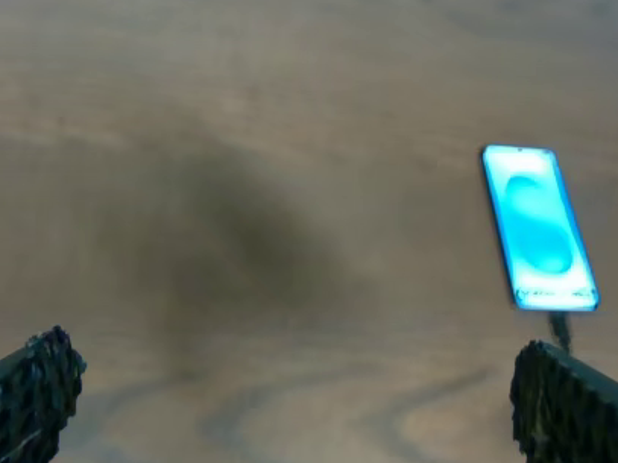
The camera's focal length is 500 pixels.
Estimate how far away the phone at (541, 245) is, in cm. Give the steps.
Real span ≈ 15.7 cm
Edge pixels: (513, 148), (560, 310)
Span in the image = sqrt((560 - 513)^2 + (310 - 148)^2) = 169 px
Distance = focal length * real span / span in the image = 500 * 15.7 / 169 = 46.4 cm
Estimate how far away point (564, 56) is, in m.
0.567
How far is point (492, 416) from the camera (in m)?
0.353
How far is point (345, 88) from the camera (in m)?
0.484
